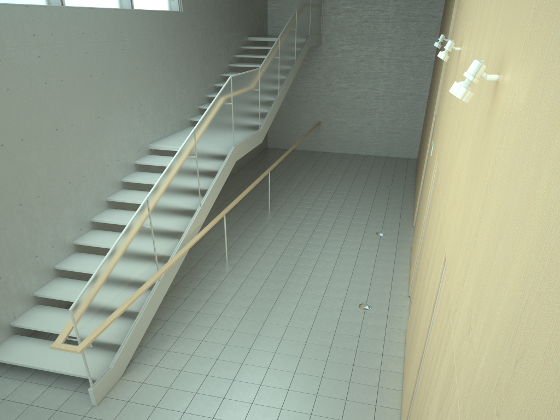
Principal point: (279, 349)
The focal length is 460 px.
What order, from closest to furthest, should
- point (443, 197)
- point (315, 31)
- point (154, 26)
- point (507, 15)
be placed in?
1. point (507, 15)
2. point (443, 197)
3. point (154, 26)
4. point (315, 31)

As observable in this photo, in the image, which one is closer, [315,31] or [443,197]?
[443,197]

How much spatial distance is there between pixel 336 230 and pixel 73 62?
5.10 m

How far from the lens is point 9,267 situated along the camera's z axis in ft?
18.0

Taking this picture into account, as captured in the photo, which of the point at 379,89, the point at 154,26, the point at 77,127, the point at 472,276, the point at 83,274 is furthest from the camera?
the point at 379,89

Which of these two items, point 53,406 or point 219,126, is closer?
point 53,406

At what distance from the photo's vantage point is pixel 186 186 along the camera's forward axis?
621cm

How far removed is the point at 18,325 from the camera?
5.59 meters

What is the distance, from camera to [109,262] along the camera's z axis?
4.77 meters

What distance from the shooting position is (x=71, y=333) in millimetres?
5462

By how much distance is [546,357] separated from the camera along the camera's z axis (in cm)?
107

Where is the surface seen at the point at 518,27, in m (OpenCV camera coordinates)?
(1.03, -1.39, 2.01)

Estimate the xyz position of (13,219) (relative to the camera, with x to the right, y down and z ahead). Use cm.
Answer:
(-311, -152, 543)

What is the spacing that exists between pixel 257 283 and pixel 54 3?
4.26m

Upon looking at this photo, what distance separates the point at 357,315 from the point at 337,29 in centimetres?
1038

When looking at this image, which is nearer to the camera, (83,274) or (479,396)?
(479,396)

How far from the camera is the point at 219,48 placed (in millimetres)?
10196

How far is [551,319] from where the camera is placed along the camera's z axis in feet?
3.55

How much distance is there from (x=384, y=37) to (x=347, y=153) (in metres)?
3.10

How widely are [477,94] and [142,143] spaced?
20.7 ft

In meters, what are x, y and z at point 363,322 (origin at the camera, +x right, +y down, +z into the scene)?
(1.14, -0.36, 6.37)

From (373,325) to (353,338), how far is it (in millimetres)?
445

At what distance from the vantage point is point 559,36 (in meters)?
1.38
